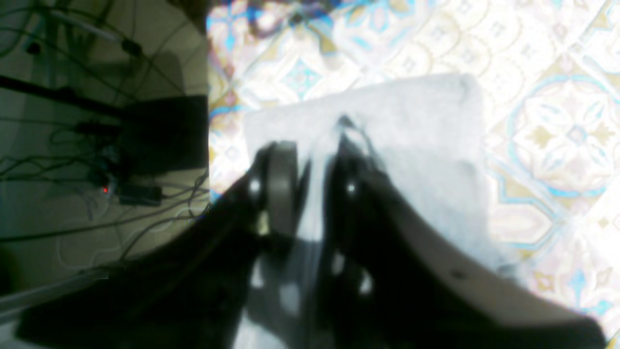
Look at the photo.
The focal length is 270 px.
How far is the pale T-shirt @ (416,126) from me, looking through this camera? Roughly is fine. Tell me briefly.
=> Estimated at 7 inches.
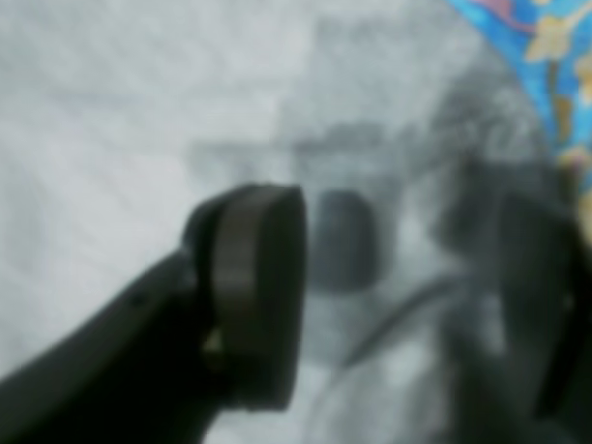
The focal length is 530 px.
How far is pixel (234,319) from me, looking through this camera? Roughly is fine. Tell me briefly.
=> Estimated at 3 inches.
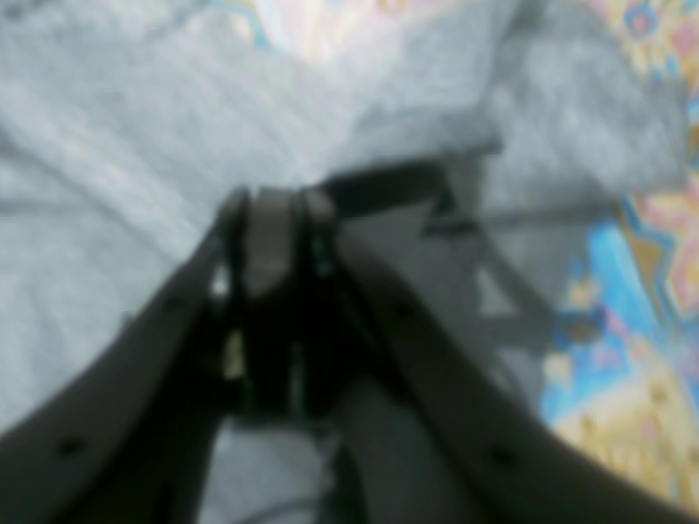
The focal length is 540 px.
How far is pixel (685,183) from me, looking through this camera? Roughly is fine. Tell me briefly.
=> Estimated at 10 inches.
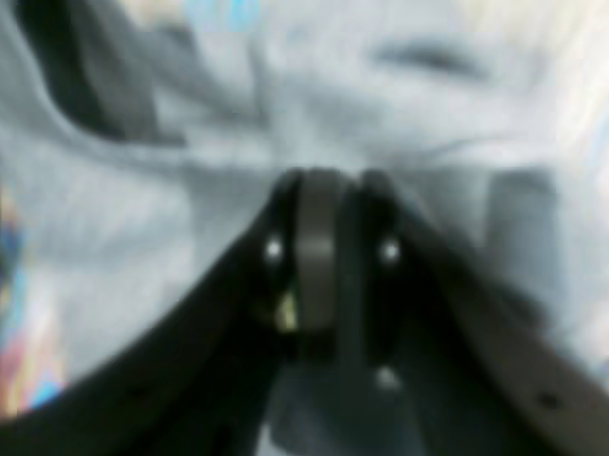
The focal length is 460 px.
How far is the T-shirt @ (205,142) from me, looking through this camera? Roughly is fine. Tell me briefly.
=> Estimated at 7 inches.
